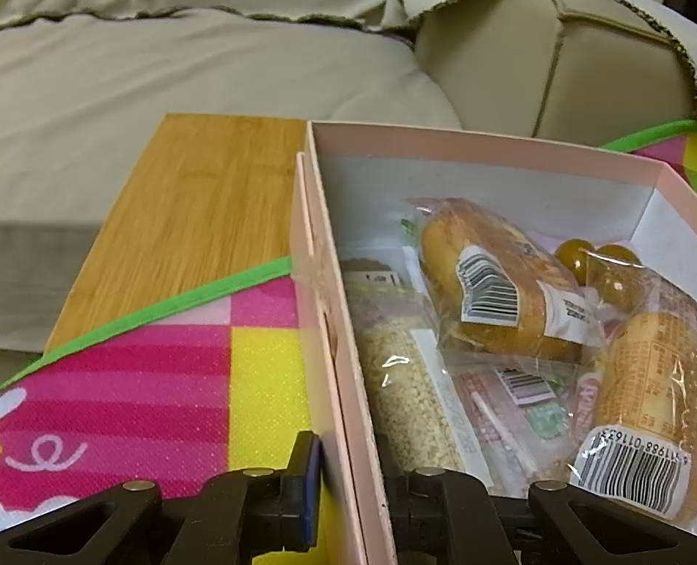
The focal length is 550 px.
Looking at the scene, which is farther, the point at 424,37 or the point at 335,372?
the point at 424,37

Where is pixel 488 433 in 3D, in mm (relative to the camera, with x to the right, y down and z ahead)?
(45, 48, 168)

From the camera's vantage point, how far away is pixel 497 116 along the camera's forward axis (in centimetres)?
50.3

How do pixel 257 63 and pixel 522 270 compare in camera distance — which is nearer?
pixel 522 270

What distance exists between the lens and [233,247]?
0.274 metres

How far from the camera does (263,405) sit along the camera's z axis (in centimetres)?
19.1

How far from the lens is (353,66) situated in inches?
27.42

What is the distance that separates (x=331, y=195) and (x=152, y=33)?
660mm

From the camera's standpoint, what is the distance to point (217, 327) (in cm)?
21.8

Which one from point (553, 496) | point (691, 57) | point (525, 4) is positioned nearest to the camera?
point (553, 496)

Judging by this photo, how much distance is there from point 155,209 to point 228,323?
10.9cm

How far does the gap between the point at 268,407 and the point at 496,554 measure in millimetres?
131

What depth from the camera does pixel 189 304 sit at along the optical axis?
0.229m

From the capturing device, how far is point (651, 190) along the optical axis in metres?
0.259

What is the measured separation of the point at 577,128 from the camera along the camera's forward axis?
0.417 m

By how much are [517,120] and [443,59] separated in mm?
248

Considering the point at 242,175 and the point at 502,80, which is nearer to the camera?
the point at 242,175

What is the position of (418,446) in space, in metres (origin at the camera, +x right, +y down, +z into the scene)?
(0.021, 0.048, 0.155)

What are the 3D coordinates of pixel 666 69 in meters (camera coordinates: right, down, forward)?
(0.265, -0.182, 0.378)

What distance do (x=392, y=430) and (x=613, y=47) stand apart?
37.1 cm

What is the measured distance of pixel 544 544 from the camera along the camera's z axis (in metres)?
0.078

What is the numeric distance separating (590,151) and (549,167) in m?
0.024

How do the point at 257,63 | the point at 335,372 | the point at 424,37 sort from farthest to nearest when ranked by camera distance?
1. the point at 424,37
2. the point at 257,63
3. the point at 335,372
